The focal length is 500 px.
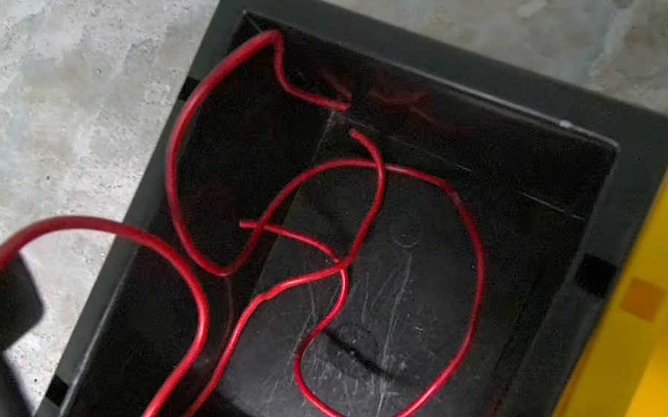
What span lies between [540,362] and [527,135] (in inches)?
2.01

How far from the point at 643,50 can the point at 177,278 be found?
178 mm

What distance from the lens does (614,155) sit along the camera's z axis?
10.6 centimetres

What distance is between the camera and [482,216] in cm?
18.3

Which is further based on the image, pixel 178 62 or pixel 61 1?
pixel 61 1

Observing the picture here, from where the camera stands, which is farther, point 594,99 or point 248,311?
point 248,311

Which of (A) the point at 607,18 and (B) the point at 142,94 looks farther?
(B) the point at 142,94

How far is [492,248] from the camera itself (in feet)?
0.592

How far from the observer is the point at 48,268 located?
0.826 ft

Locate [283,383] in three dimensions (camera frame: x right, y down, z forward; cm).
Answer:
(-2.0, 6.6, 19.9)

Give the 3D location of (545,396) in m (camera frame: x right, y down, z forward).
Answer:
(0.044, 0.036, 0.101)

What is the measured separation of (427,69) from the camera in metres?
0.122

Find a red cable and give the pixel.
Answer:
(380,184)

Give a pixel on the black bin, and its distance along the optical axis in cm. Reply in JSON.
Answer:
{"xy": [642, 146], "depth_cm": 10.3}

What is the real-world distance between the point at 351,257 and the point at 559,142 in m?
0.098

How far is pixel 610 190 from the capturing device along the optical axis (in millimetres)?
104

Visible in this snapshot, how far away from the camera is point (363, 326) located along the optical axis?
0.629 ft

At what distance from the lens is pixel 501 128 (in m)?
0.128

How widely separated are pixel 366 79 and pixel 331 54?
0.51 inches
